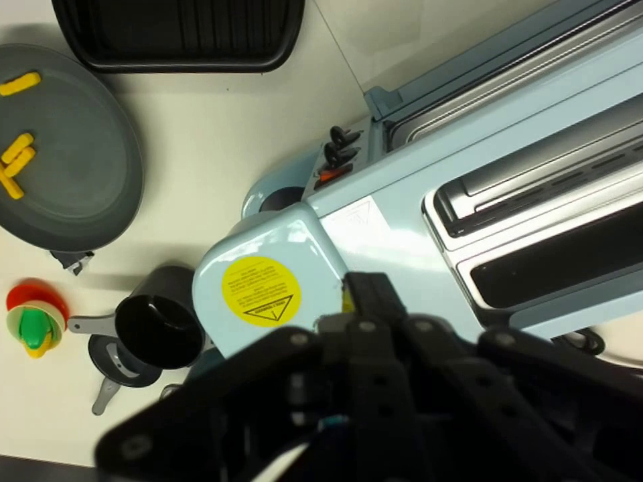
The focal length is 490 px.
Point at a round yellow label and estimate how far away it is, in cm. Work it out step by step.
Pixel: (262, 292)
Edges: (233, 263), (289, 319)
Apparent size = sqrt((289 - 233)**2 + (319 - 263)**2) = 79 px
True size ~ 6.3 cm
Depth = focal length * true size / apparent size = 490 * 6.3 / 79 = 39.1 cm
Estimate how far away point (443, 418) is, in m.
0.098
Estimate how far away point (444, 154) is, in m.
0.318
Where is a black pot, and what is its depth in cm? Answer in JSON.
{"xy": [161, 320], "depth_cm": 67.2}
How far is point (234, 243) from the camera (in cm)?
37.7
